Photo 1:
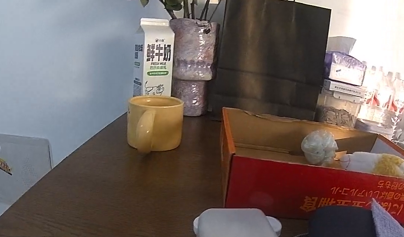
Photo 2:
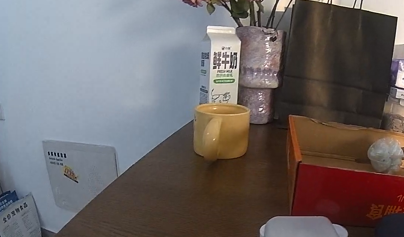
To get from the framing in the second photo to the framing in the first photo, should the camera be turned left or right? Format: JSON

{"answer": "right"}

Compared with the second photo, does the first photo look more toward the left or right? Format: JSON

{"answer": "right"}

